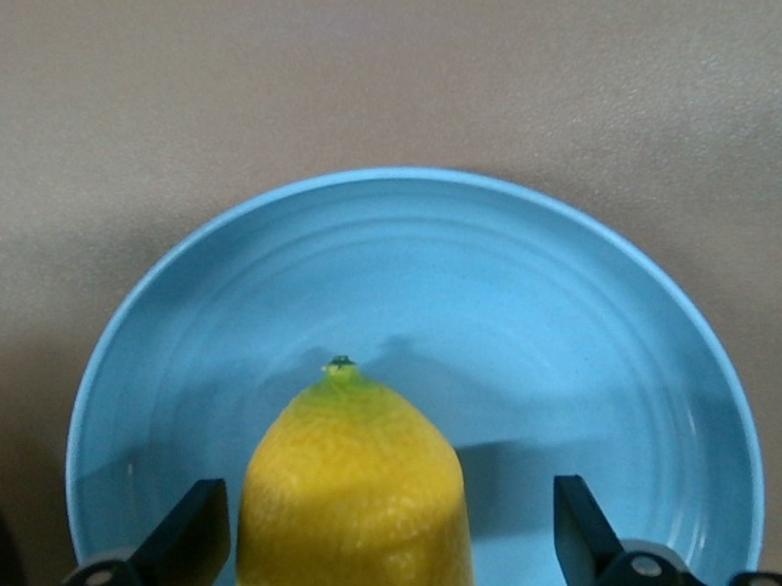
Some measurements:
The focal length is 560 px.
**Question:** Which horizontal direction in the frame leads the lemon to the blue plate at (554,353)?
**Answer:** right

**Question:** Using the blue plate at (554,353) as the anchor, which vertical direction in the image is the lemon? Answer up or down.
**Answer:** down

